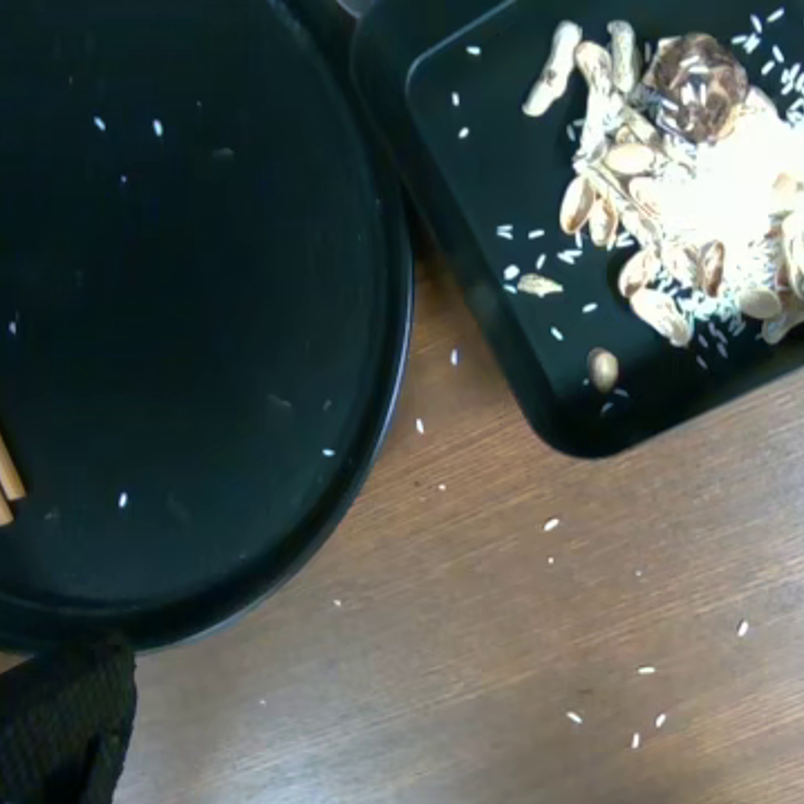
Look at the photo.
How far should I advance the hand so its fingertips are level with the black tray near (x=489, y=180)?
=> 239 millimetres
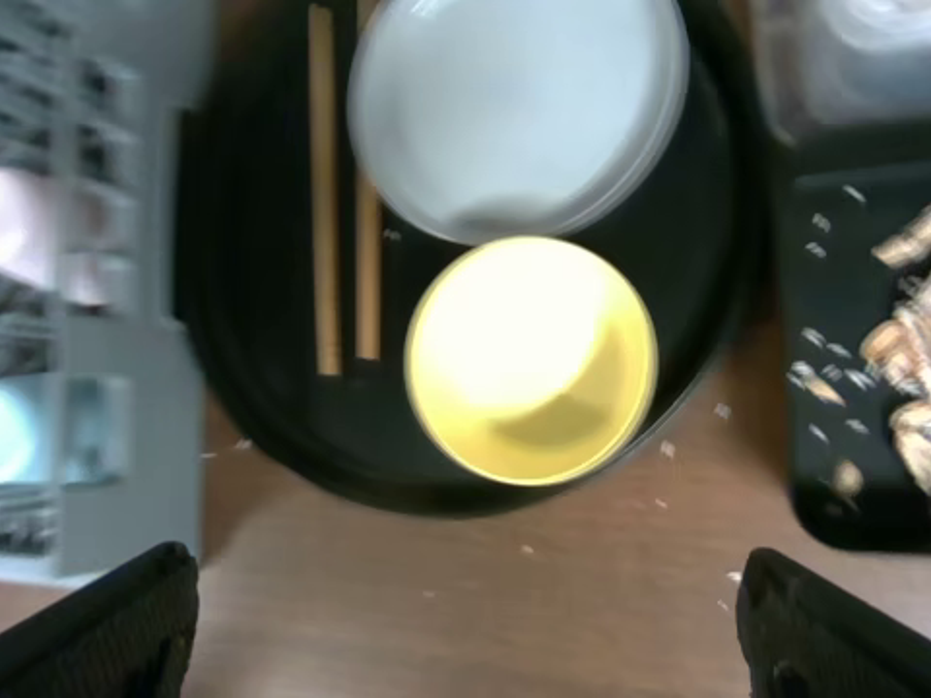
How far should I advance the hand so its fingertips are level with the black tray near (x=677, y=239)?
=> 255 millimetres
